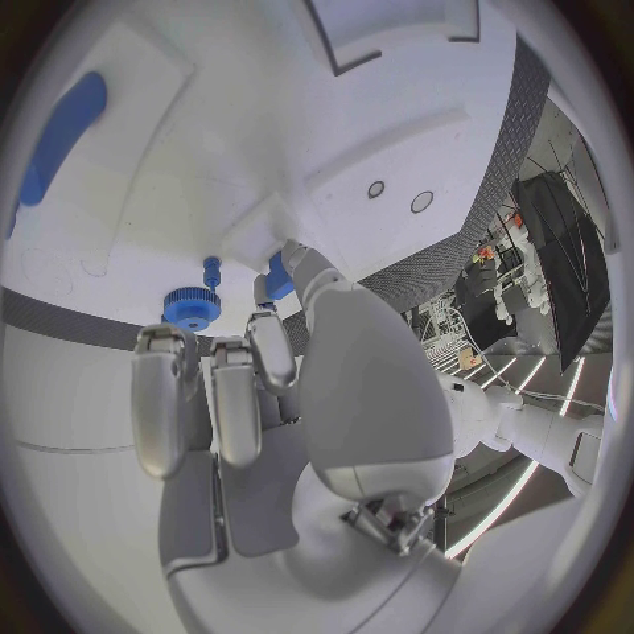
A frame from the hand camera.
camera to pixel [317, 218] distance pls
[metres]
0.124
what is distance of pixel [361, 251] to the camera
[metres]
0.174
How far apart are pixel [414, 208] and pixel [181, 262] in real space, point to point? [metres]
0.196
